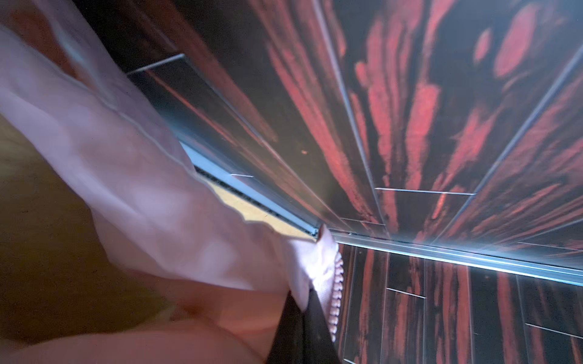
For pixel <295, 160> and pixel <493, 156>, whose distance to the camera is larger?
pixel <295, 160>
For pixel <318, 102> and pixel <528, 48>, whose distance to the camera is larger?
pixel <318, 102>
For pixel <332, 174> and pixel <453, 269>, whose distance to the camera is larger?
pixel <453, 269>
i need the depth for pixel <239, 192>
approx. 42.7 cm
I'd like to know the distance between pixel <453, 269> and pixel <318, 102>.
approx. 72.6 cm
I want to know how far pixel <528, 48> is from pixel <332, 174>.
approx. 20.3 cm
